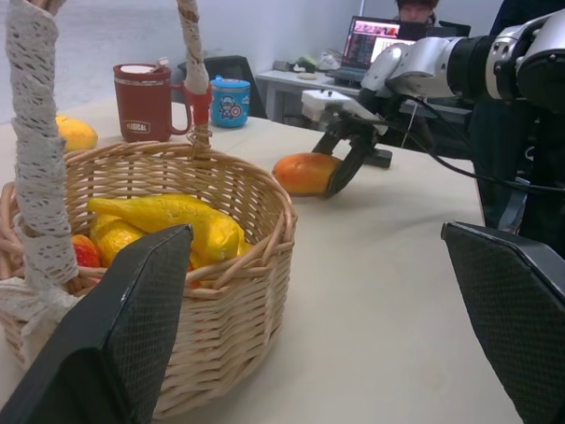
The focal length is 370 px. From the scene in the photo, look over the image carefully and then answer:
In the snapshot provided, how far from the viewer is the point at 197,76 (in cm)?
28.1

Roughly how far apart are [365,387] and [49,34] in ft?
0.86

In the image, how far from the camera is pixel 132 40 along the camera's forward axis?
0.85 meters

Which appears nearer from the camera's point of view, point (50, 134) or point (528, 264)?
point (528, 264)

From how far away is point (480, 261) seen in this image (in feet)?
0.28

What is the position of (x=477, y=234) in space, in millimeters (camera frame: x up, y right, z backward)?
(-5, 46, -86)

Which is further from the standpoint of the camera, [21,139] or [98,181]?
[98,181]

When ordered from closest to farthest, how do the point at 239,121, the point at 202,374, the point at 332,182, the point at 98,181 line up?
the point at 202,374, the point at 98,181, the point at 332,182, the point at 239,121

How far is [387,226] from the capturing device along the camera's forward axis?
44.6 cm

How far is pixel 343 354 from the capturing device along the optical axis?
275mm

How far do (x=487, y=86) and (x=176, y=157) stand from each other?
317 millimetres

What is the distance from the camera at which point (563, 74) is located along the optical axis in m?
0.31

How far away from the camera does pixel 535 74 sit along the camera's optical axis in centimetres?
32.4

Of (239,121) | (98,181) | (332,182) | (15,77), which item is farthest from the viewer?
(239,121)

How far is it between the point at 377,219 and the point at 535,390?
0.40 m

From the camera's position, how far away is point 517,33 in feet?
1.15

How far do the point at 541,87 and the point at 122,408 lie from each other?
396 mm

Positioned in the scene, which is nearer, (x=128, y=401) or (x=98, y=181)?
(x=128, y=401)

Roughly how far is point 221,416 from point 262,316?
0.216 feet

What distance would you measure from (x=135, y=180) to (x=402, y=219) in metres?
0.32

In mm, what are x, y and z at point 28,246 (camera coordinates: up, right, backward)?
(-13, -97, -138)

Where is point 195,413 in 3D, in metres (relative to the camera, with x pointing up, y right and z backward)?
(-0.122, -0.053, -0.221)

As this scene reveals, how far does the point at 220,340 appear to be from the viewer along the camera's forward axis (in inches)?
7.83
